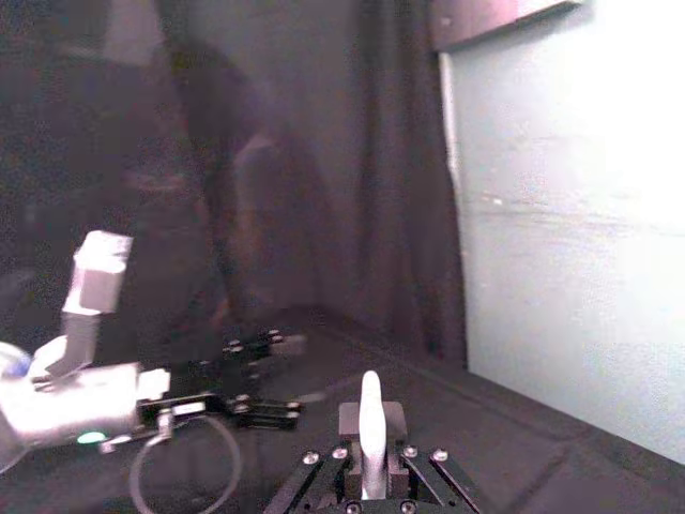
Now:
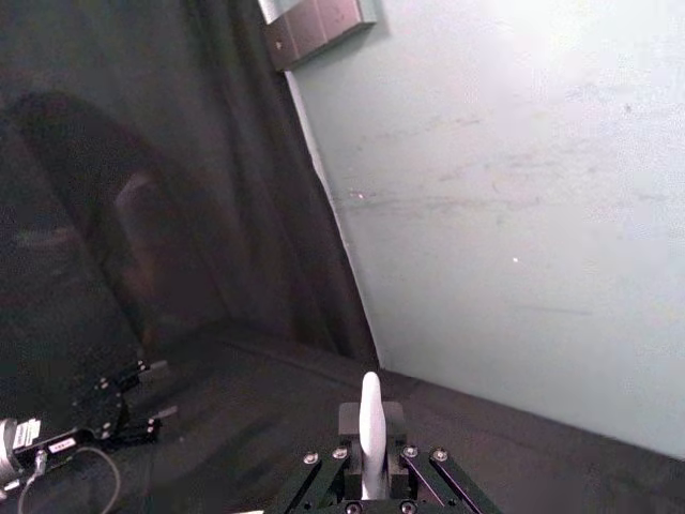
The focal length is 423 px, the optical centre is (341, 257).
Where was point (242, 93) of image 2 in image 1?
[391, 68]
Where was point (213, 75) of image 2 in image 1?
[365, 44]
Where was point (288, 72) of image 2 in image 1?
[445, 53]
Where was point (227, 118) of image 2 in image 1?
[369, 92]
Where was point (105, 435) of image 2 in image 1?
[241, 409]
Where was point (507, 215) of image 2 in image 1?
out of view
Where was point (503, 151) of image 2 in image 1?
out of view
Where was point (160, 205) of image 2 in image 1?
[282, 171]
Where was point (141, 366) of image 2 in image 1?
[275, 337]
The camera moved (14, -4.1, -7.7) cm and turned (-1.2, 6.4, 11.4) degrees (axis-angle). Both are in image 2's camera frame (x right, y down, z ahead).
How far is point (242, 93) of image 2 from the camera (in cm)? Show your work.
Match in image 1: (391, 68)
Lens distortion: small
With the camera's turn undone = (391, 68) rotated by (1.2, -6.4, -11.4) degrees = (305, 56)
Parallax in x = 305 − 242 = 63 px
Pixels from centre = 305 − 341 = -36 px
Depth = (focal length × move right − pixels from centre × move ahead) ÷ parallax = (423 × 14 − (-36) × (-7.7)) ÷ 63 = (5922 − 277.2) ÷ 63 = 5644.8 ÷ 63 = 89.6 cm
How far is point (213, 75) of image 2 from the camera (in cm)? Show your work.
Match in image 1: (365, 44)
Lens distortion: small
With the camera's turn undone = (365, 44) rotated by (1.2, -6.4, -11.4) degrees = (274, 36)
Parallax in x = 274 − 213 = 61 px
Pixels from centre = 274 − 341 = -67 px
Depth = (focal length × move right − pixels from centre × move ahead) ÷ parallax = (423 × 14 − (-67) × (-7.7)) ÷ 61 = (5922 − 515.9) ÷ 61 = 5406.1 ÷ 61 = 88.6 cm
